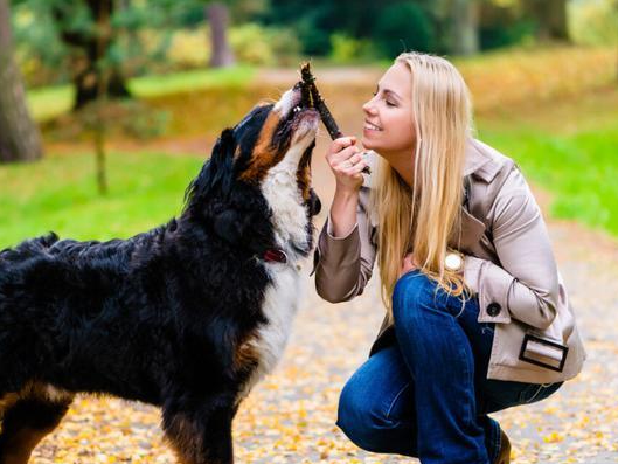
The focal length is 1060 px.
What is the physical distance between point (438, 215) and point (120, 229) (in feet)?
29.9

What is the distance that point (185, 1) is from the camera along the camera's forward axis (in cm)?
2237

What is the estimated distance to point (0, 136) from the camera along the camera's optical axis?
21.4 metres

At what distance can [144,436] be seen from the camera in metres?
5.83

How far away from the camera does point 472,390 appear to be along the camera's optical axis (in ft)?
13.0

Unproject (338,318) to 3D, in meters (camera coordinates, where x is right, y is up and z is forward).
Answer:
(0.25, -0.76, 9.31)

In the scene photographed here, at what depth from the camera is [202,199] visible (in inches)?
158

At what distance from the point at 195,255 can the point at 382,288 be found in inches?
31.1

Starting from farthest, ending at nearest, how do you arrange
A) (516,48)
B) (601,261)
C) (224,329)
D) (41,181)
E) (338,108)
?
1. (516,48)
2. (338,108)
3. (41,181)
4. (601,261)
5. (224,329)

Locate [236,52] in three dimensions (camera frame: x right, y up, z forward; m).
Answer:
(-2.85, 7.08, 41.77)

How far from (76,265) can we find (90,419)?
227 cm

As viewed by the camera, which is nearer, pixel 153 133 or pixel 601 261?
pixel 601 261

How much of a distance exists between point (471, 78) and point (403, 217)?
2569cm

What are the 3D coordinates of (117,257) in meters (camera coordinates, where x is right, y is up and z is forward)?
(-0.74, -0.10, 4.07)

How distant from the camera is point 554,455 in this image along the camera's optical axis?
5380 millimetres

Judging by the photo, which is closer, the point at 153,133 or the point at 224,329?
the point at 224,329

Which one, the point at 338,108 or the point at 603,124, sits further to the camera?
the point at 338,108

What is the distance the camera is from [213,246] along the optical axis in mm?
3968

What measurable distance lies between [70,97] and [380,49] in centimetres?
1371

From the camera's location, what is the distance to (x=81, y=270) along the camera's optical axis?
4.05 meters

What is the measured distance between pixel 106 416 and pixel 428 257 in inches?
115

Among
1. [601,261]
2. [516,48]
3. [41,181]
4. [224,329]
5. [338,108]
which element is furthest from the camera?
[516,48]

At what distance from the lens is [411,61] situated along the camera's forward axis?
399 centimetres
